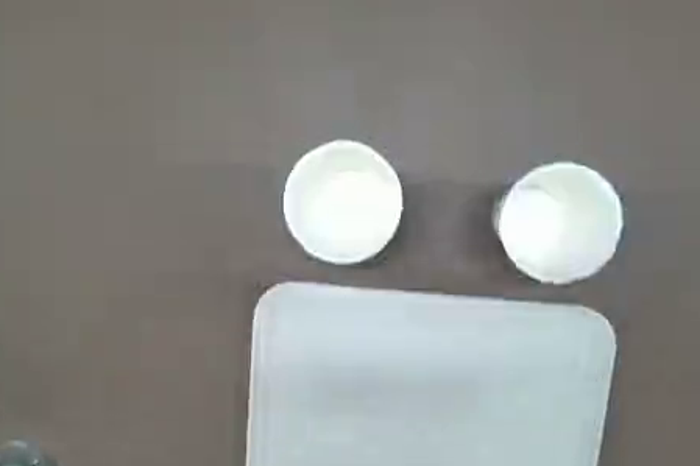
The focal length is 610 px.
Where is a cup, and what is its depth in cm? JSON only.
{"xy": [342, 200], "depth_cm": 50.1}
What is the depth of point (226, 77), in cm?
48.9
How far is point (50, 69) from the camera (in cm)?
49.3
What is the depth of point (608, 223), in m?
0.399
